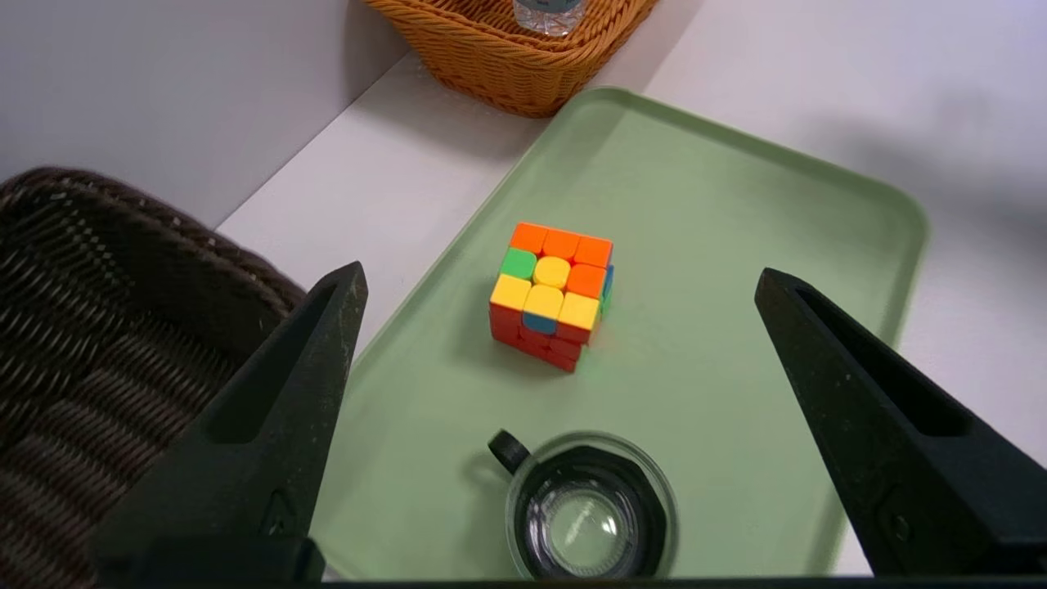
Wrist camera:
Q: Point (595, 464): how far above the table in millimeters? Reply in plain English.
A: Measured up from the table, point (595, 464) is at 35 mm.
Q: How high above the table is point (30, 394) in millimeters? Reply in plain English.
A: Point (30, 394) is 29 mm above the table.
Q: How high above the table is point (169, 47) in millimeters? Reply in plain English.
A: Point (169, 47) is 117 mm above the table.
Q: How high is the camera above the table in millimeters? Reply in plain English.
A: The camera is 296 mm above the table.
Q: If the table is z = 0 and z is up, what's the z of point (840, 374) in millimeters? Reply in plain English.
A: Point (840, 374) is 208 mm above the table.
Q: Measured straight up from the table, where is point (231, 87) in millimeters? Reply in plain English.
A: Point (231, 87) is 75 mm above the table.
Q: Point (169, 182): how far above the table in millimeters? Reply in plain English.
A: Measured up from the table, point (169, 182) is at 50 mm.
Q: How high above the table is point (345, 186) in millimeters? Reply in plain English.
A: Measured up from the table, point (345, 186) is at 0 mm.
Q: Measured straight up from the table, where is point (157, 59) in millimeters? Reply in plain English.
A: Point (157, 59) is 115 mm above the table.
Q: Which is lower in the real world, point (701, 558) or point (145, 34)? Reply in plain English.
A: The one that's lower is point (701, 558).
